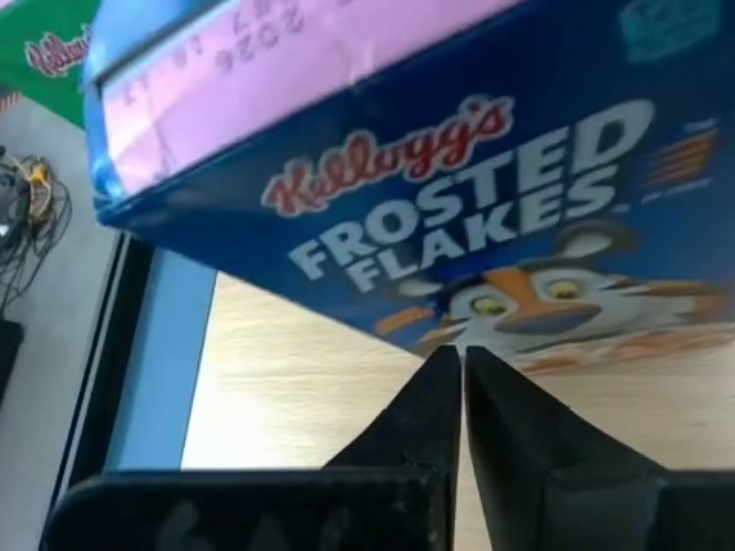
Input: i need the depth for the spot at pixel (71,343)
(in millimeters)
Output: 2062 millimeters or so.
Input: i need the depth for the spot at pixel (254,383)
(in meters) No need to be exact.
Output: Looks like 0.21 meters.
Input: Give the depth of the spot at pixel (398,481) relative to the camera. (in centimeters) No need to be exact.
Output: Approximately 3 centimeters.
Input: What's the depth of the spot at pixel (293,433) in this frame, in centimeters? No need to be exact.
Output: It's about 19 centimeters away.
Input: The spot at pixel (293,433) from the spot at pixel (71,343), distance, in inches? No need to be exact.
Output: Looks like 87 inches.
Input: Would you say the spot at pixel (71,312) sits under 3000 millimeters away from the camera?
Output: Yep.
